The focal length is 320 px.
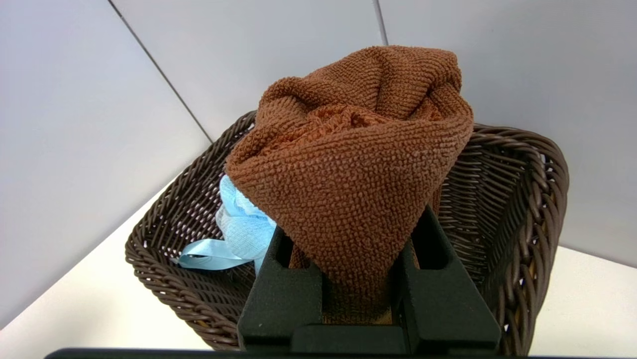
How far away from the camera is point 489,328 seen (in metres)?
0.063

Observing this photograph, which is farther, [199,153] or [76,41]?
[199,153]

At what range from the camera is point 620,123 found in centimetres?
16.9

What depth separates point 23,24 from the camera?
36.8 centimetres

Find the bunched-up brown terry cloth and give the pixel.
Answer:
(349, 184)

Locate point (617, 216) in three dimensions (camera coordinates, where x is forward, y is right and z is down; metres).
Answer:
(0.208, 0.193, 0.022)

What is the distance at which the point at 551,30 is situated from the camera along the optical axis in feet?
0.515

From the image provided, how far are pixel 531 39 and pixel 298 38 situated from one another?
0.554ft

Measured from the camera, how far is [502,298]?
145mm

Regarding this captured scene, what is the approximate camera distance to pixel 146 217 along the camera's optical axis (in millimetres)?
290

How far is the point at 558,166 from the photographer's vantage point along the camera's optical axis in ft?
0.586

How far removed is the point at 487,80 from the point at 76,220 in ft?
1.756

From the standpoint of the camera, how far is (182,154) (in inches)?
21.59

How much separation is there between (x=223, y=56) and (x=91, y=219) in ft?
1.055

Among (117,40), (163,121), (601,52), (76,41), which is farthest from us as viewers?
(163,121)

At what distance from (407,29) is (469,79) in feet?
0.164

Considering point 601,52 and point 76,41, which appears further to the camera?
point 76,41

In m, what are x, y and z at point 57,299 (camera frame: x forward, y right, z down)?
(0.415, -0.342, 0.153)
